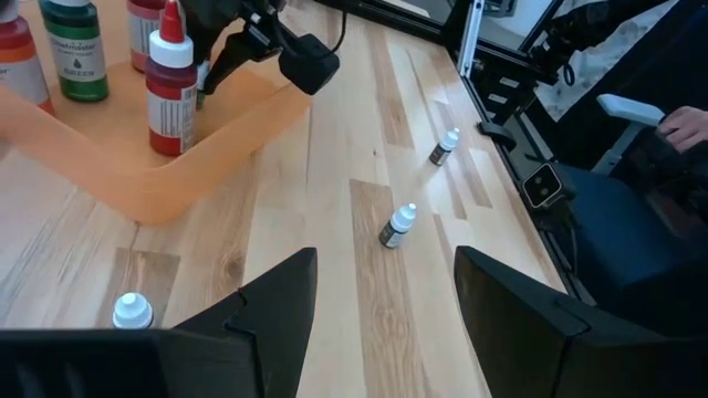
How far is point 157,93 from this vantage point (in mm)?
260

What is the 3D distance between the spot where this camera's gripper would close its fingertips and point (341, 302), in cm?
17.6

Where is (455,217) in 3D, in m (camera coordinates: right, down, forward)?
(0.107, 0.016, 0.389)

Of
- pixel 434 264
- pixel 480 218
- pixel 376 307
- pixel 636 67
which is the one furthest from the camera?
pixel 636 67

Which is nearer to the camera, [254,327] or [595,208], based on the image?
[254,327]

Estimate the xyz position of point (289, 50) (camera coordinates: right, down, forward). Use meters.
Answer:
(-0.053, -0.120, 0.282)

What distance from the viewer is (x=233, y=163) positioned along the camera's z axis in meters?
0.311

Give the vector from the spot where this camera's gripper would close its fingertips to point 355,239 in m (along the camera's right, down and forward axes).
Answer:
(-0.011, 0.014, 0.211)

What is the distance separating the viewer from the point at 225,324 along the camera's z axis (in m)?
0.062

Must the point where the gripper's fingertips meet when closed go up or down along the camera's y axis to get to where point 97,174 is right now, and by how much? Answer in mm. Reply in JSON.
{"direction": "up", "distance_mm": 37}

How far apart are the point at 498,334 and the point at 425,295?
234 millimetres

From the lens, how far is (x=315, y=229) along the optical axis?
1.023ft

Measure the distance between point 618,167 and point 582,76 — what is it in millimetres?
1411

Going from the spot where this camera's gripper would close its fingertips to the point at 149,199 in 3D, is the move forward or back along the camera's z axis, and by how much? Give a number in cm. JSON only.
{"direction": "forward", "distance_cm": 12.0}

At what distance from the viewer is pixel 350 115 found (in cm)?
44.6

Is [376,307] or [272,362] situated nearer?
[272,362]

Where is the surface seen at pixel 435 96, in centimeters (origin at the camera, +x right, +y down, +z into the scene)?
(12.5, -16.8, 56.7)

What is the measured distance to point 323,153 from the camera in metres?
0.382

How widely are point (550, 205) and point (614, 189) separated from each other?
3.650 ft

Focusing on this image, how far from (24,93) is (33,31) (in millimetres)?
58

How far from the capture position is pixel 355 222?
333 millimetres

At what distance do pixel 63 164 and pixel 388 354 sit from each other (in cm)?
26.3

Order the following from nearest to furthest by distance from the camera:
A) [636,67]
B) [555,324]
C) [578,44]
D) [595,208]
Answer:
[555,324] → [578,44] → [595,208] → [636,67]

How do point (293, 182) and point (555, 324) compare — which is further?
point (293, 182)

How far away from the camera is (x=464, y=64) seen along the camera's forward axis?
0.670 meters

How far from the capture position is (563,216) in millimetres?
409

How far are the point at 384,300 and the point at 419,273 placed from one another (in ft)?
0.158
